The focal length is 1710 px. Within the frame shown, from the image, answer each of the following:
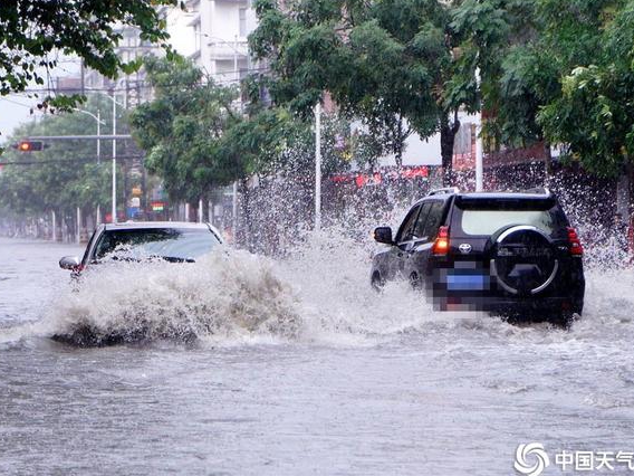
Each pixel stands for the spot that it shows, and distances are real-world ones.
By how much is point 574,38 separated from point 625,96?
4.32 m

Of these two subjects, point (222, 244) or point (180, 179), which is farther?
point (180, 179)

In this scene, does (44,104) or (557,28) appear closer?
(44,104)

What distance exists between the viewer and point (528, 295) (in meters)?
17.8

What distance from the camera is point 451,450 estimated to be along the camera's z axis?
9194 millimetres

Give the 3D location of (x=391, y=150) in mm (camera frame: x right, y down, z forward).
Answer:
(1937, -2286, 44638)

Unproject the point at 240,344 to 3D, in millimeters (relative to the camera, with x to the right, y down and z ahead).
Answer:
(-752, 1048, 16807)

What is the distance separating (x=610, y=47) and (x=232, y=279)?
45.4 feet

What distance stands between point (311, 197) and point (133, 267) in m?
48.9

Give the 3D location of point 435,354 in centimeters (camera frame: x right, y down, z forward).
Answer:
(107, 105, 1534)

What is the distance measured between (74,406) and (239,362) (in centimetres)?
351

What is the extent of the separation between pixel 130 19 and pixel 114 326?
506 cm

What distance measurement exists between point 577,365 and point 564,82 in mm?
15829

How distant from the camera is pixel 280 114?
54164 mm

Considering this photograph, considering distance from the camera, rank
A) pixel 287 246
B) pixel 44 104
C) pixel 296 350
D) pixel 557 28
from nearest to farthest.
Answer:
1. pixel 296 350
2. pixel 44 104
3. pixel 557 28
4. pixel 287 246

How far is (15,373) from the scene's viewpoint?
14.1 meters

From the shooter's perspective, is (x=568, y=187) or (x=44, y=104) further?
(x=568, y=187)

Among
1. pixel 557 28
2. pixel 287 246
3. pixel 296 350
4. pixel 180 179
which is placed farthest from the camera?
pixel 180 179

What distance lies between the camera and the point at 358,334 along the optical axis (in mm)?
17639

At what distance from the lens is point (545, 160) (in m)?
40.3

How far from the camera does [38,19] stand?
816 inches

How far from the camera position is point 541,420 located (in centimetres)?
1049

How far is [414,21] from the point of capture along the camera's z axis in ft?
131
